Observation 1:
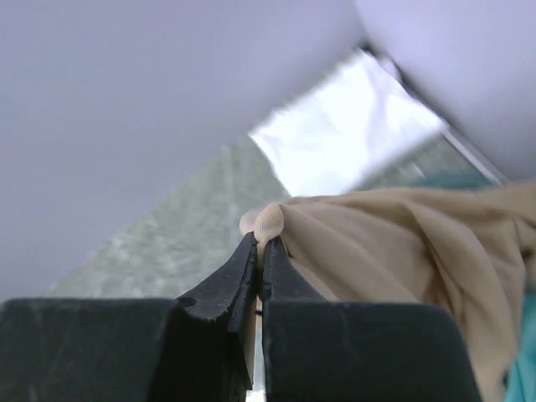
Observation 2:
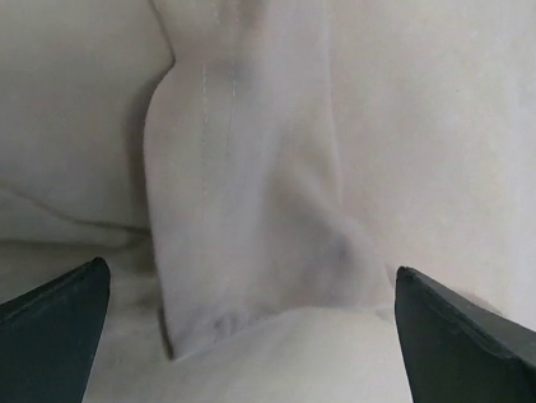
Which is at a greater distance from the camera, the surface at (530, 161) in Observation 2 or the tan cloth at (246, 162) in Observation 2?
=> surface at (530, 161) in Observation 2
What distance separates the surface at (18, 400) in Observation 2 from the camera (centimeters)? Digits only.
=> 9.7
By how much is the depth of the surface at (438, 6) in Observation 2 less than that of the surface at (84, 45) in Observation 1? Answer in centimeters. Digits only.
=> 30.2
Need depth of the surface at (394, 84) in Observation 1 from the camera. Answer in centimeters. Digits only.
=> 53.7
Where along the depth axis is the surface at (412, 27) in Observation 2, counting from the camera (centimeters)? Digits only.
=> 17.5
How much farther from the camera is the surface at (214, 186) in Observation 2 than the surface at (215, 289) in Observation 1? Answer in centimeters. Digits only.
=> 6.3
